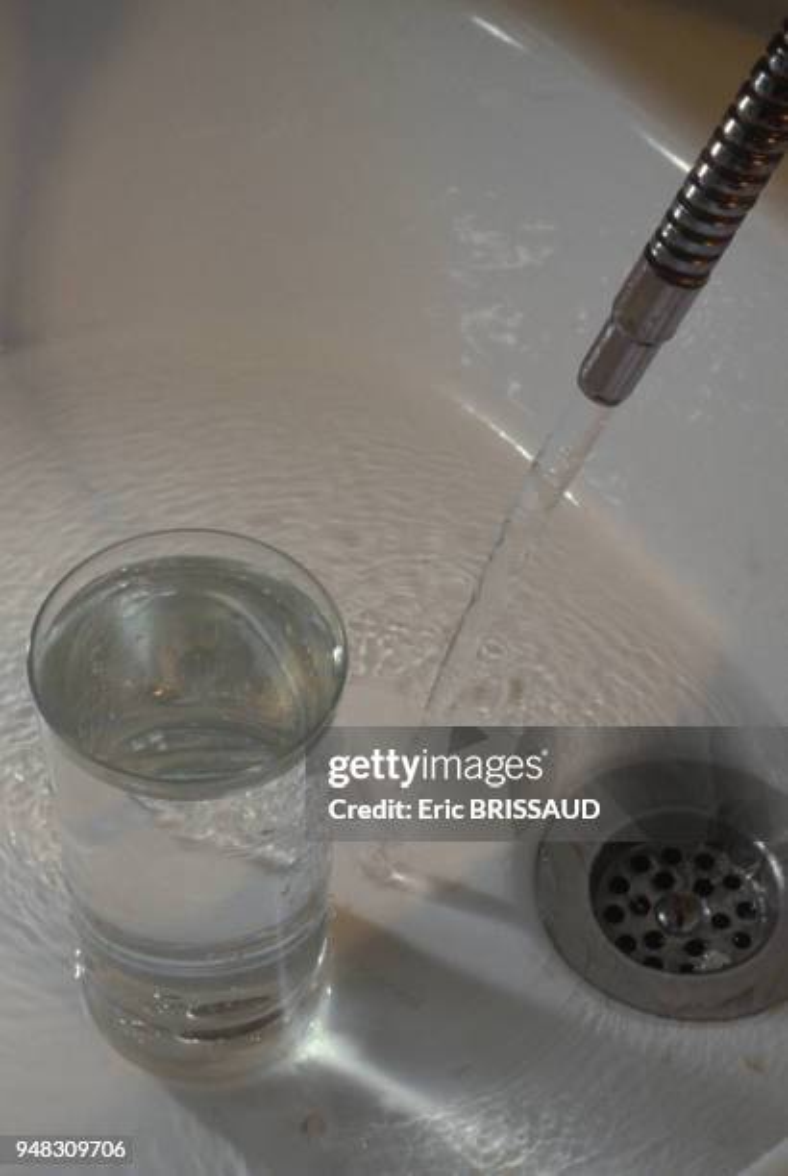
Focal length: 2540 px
If I drew a straight line from the glass base seen at (202, 1017) to the drain cover seen at (685, 902), how long would it be? Measure in centimeters. 14.5 centimetres
what depth is the glass rim at
Measure in centimeters. 56.7 centimetres
Camera-to-drain cover seen at (685, 902) range? Measure in centimeters. 70.8 centimetres
Length of the straight line joining the glass rim seen at (164, 784) and the metal nozzle seen at (633, 333)? Measure in centimeters. 15.2 centimetres
How far off is the glass base from whoever took this picture? Measure in centimeters. 64.7 centimetres
Is the metal nozzle seen at (633, 333) located more distant from the camera compared to the point at (531, 191)? True or false? false
